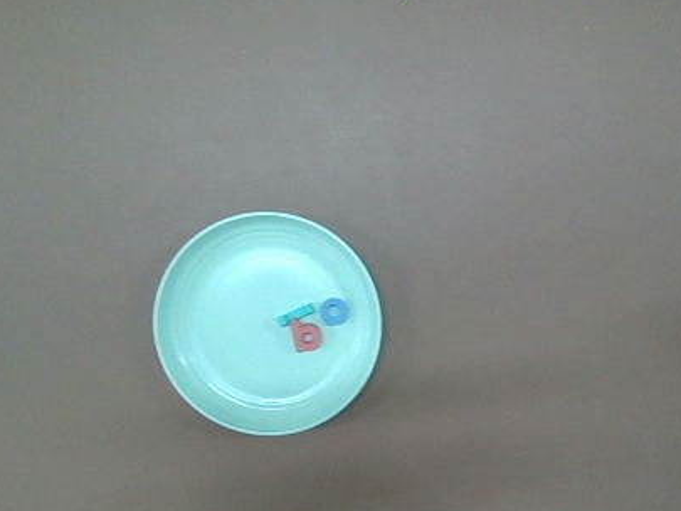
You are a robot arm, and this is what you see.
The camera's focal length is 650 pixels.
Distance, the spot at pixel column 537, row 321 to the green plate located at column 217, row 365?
29.6 cm
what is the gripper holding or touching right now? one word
nothing
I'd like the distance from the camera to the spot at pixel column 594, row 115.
58.8 cm
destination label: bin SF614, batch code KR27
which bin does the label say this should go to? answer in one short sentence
it should go to bin SF614.
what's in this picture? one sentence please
a pale mint-green plate with three small colourful letter-like pieces on it sits on a plain grey-brown surface.
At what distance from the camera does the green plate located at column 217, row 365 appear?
59.3 cm
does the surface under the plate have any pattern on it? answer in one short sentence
no, it looks like a plain grey-brown with no obvious pattern.
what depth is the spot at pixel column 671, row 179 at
58.8 cm
